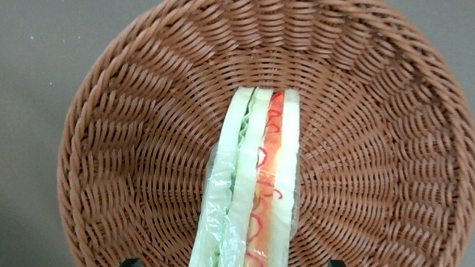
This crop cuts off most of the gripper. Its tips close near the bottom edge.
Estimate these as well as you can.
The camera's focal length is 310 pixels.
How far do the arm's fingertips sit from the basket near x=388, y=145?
approx 166 millimeters
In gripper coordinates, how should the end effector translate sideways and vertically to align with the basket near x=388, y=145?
119 millimeters to the right, 51 millimeters up
